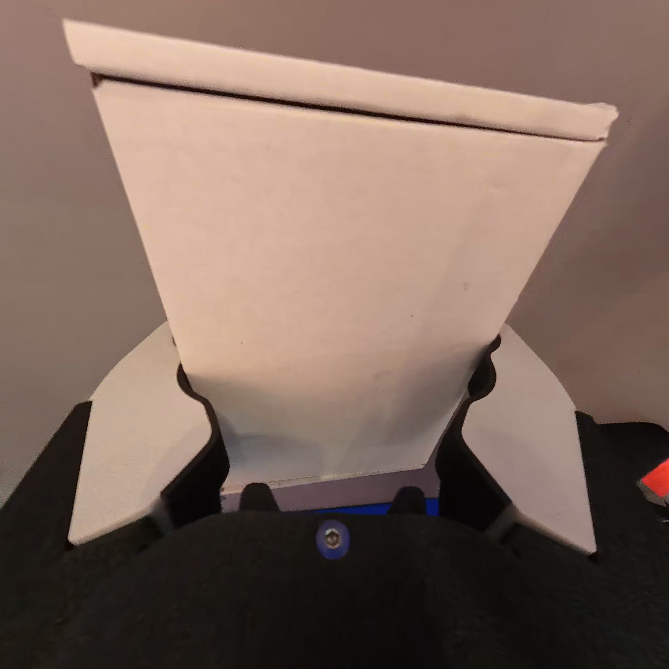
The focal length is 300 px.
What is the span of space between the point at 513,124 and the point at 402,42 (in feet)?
0.222

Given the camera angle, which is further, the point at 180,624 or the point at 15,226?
the point at 15,226

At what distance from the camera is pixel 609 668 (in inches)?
1.52

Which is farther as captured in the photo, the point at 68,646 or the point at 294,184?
the point at 294,184

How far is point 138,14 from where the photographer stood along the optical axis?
87 mm

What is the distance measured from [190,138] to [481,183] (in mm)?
61

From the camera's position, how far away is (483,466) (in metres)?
0.065

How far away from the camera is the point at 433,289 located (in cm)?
8.3

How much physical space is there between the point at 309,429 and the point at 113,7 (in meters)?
0.147

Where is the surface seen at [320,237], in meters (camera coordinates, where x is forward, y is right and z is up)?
(0.070, -0.003, 0.023)

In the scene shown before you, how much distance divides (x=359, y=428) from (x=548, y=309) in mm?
138

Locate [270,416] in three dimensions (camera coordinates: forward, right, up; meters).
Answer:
(0.109, -0.023, -0.030)

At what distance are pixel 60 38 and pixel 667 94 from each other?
0.215 meters

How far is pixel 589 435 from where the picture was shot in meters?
0.072

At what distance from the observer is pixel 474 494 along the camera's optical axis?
2.53 inches

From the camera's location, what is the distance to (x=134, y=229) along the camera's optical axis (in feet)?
0.398

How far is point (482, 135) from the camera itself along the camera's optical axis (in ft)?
0.197

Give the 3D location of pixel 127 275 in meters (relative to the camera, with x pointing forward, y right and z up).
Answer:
(0.132, -0.091, 0.026)

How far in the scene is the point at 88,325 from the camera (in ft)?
0.471

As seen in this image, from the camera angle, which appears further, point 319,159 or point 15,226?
point 15,226

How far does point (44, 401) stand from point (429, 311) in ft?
0.695

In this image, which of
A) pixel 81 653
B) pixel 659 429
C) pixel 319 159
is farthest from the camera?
pixel 659 429

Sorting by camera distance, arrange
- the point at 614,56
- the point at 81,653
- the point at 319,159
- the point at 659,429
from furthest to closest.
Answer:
the point at 659,429 > the point at 614,56 > the point at 319,159 > the point at 81,653
